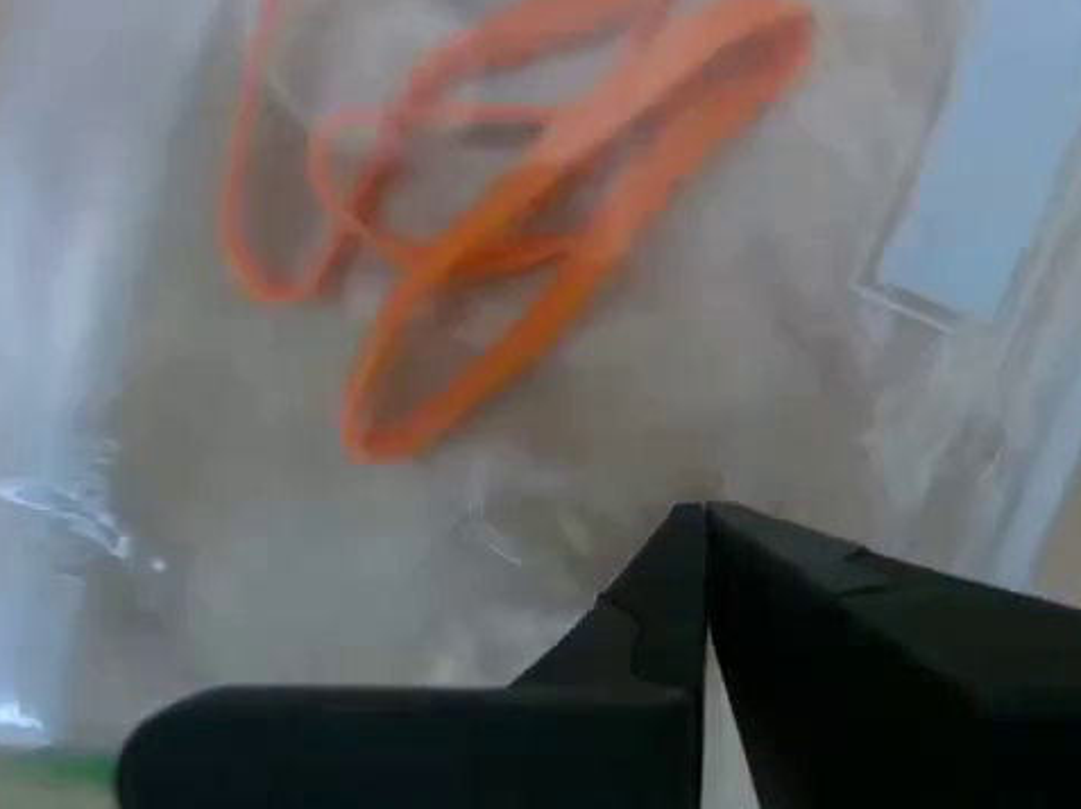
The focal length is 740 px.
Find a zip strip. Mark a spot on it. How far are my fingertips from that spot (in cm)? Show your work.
Where the fingertips would meet: pixel (705, 530), depth ≈ 10.9 cm
Zip strip: pixel (993, 150), depth ≈ 10.6 cm
Ahead = object depth − fingertip depth = 10.6 − 10.9 = -0.3 cm
Right of the fingertips ≈ 4.1 cm
Down from the fingertips ≈ -5.5 cm
Total distance = √(ahead² + right² + down²) = √((-0.3)² + 4.1² + (-5.5)²) = 6.9 cm
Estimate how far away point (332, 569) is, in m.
0.107
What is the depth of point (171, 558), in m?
0.105
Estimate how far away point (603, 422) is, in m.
0.107
